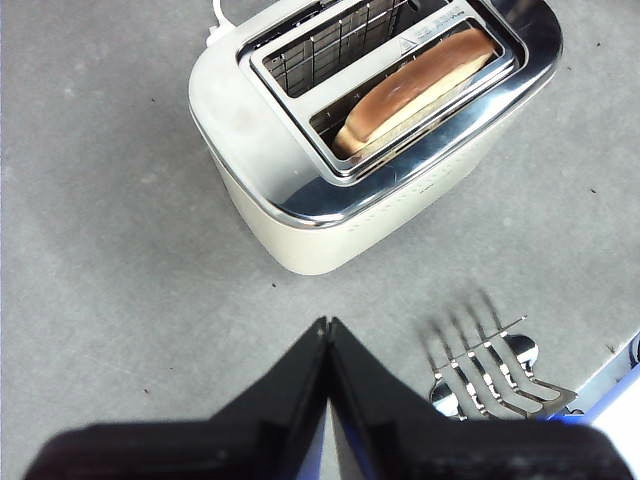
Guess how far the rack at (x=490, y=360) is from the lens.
Depth: 0.433m.

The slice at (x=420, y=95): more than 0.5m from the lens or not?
no

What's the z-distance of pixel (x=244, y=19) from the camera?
Maybe 0.523m.

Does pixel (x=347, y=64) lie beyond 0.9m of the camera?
no

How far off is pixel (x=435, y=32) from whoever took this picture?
Looks like 0.313m.

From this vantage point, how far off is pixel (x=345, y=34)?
The camera is 0.342m from pixel (x=345, y=34).

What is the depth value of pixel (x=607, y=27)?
Somewhere near 0.542m.

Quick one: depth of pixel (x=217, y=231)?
Roughly 0.456m from the viewpoint.

